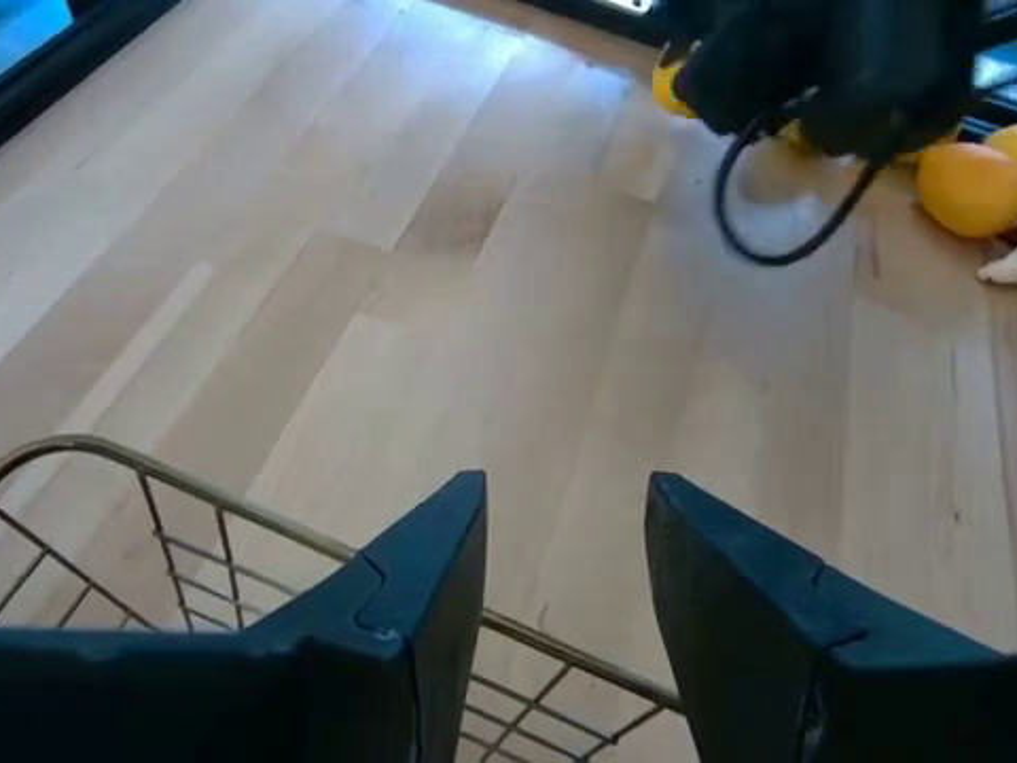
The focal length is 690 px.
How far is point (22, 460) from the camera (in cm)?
18.8
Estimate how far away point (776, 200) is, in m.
0.499
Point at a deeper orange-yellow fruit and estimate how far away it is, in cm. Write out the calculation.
Position in the image: (975, 187)
Endpoints: (975, 145), (975, 236)
Span in the image = 236 − 145 = 91 px
Actual span ≈ 6.4 cm
Depth = focal length × actual span / span in the image = 690 × 6.4 / 91 = 48.5 cm
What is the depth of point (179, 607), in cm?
29.2
